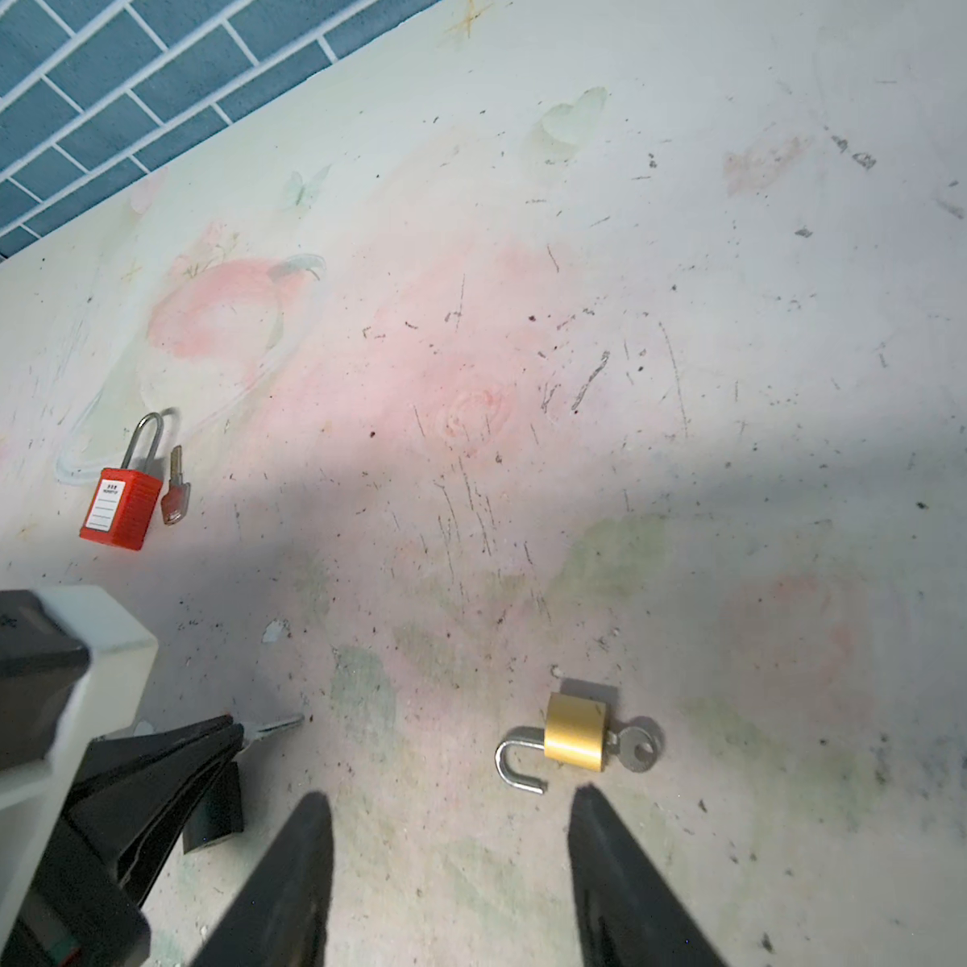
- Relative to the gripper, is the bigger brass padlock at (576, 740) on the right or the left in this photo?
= right
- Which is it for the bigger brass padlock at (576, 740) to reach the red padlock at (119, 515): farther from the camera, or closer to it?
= farther
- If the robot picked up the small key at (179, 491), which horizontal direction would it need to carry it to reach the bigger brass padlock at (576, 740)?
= right
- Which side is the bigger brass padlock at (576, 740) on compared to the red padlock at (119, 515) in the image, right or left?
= right
